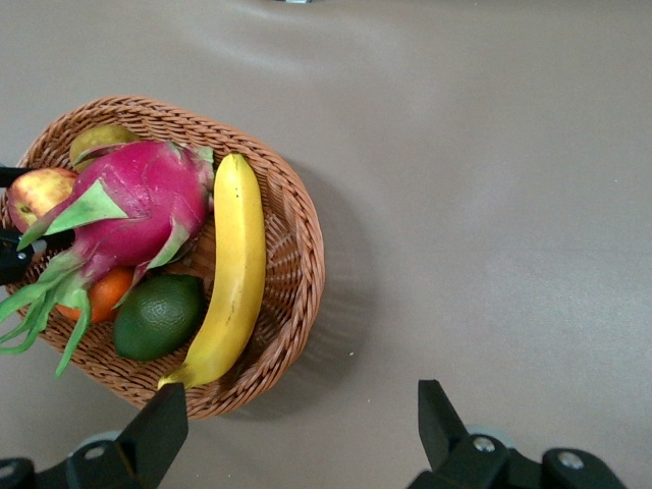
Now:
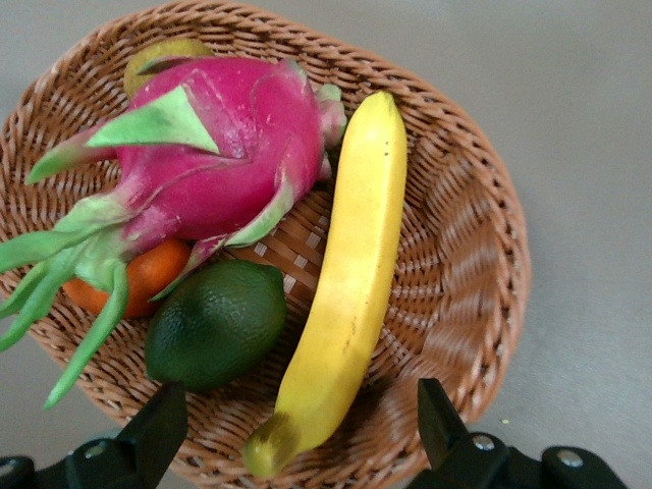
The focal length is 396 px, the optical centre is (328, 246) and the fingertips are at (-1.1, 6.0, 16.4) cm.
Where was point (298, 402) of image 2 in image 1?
[194, 356]
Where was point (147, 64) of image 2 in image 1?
[81, 155]
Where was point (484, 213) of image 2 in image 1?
[299, 227]
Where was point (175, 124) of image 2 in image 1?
[96, 208]
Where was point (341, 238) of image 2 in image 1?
[222, 252]
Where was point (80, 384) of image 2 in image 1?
[78, 365]
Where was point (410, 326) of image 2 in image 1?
[283, 300]
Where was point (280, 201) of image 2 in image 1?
[175, 237]
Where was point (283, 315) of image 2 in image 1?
[197, 305]
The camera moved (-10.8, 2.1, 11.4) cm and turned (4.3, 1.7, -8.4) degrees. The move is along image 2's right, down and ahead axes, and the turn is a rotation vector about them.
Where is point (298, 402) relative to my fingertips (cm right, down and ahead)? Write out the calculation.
In image 1: (194, 356)
Lens distortion: small
Corrected for the turn = (194, 356) rotated by (-4.3, -1.7, 8.4) degrees = (160, 368)
Disparity in x = 160 − 298 = -138 px
Pixels from centre = 160 − 328 = -168 px
Depth = (focal length × move right − pixels from centre × move ahead) ÷ disparity = (396 × (-10.8) − (-168) × 11.4) ÷ (-138) = (-4276.8 − (-1915.2)) ÷ (-138) = -2361.6 ÷ (-138) = 17.1 cm
Right of the camera = (x − centre x) × depth ÷ focal length = (298 − 328) × 17.1 ÷ 396 = -1.3 cm
Down from the camera = (y − centre y) × depth ÷ focal length = (402 − 246) × 17.1 ÷ 396 = 6.7 cm
From the fingertips = (right, down, depth) − fingertips = (-1.3, 6.7, 17.1) − (-1.1, 6.0, 16.4) = (-0.2, 0.7, 0.7) cm
Between the fingers? maybe
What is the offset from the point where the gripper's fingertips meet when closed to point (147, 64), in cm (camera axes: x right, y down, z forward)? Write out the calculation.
In image 1: (81, 155)
Lens distortion: small
Corrected for the turn = (81, 155) rotated by (-4.3, -1.7, 8.4) degrees = (83, 149)
Disparity in y = 149 − 64 = 85 px
Pixels from centre = 149 − 246 = -97 px
Depth = (focal length × move down − pixels from centre × move ahead) ÷ disparity = (396 × 2.1 − (-97) × 11.4) ÷ 85 = (831.6 − (-1105.8)) ÷ 85 = 1937.4 ÷ 85 = 22.8 cm
Right of the camera ≈ -10.6 cm
Down from the camera ≈ -10.6 cm
From the fingertips = (right, down, depth) − fingertips = (-10.6, -10.6, 22.8) − (-1.1, 6.0, 16.4) = (-9.5, -16.6, 6.4) cm
Between the fingers? no
